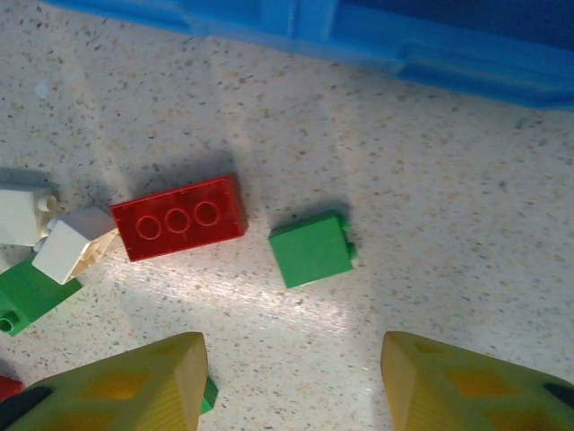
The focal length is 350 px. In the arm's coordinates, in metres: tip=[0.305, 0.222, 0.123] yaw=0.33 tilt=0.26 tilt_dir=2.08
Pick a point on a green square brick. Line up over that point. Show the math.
Green square brick: at (311, 249)
Going straight down, the gripper lands at: (300, 247)
Offset right in the picture ~ 0.006 m
Offset up in the picture ~ 0.000 m
Picture right, in the arm's axes = (cos(yaw), sin(yaw)) = (cos(0.33), sin(0.33)) = (0.946, 0.324)
Picture up, in the arm's axes = (-sin(yaw), cos(yaw)) = (-0.324, 0.946)
Move = offset right * picture right + offset up * picture up = 0.006 * (0.946, 0.324) + 0.000 * (-0.324, 0.946) = (0.006, 0.002) m
Goal = tip + move = (0.305, 0.222) + (0.006, 0.002) = (0.311, 0.224) m
Distance to move = sqrt(0.006**2 + 0.002**2) = 0.006 m
Already lined up (within 0.02 m)? 0.006 < 0.02, so yes
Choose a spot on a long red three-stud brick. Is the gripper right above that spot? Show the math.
Long red three-stud brick: at (179, 217)
Going straight down, the gripper lands at: (300, 247)
Offset right in the picture ~ -0.062 m
Offset up in the picture ~ 0.018 m
Picture right, in the arm's axes = (cos(yaw), sin(yaw)) = (cos(0.33), sin(0.33)) = (0.946, 0.324)
Picture up, in the arm's axes = (-sin(yaw), cos(yaw)) = (-0.324, 0.946)
Move = offset right * picture right + offset up * picture up = -0.062 * (0.946, 0.324) + 0.018 * (-0.324, 0.946) = (-0.064, -0.003) m
Goal = tip + move = (0.305, 0.222) + (-0.064, -0.003) = (0.241, 0.219) m
Distance to move = sqrt((-0.064)**2 + (-0.003)**2) = 0.064 m
Lined up (within 0.02 m)? 0.064 >= 0.02, so no
